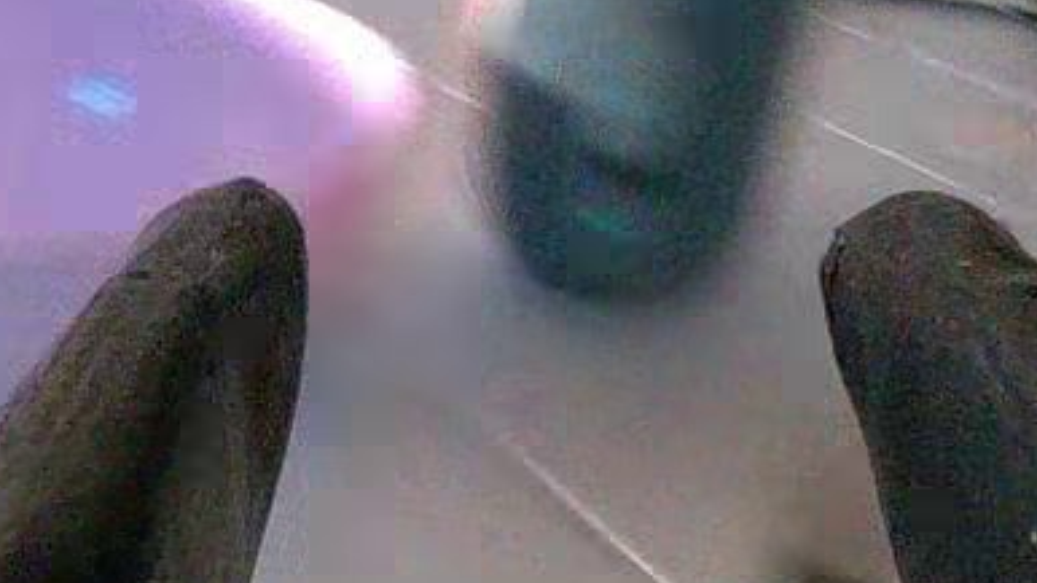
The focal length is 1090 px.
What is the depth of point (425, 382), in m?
0.24
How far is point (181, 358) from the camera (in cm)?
7.1
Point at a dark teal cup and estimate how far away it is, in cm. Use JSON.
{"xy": [638, 55], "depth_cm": 22.2}
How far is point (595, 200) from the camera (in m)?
0.24
